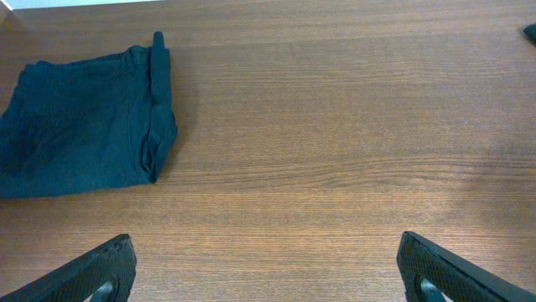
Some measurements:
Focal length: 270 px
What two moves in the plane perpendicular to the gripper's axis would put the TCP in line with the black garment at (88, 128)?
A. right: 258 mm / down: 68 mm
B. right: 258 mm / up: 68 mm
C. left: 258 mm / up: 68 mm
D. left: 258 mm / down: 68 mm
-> D.
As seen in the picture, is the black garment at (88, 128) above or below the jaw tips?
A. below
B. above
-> B.
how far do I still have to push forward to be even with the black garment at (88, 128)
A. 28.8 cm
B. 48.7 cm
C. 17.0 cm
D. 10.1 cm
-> A.
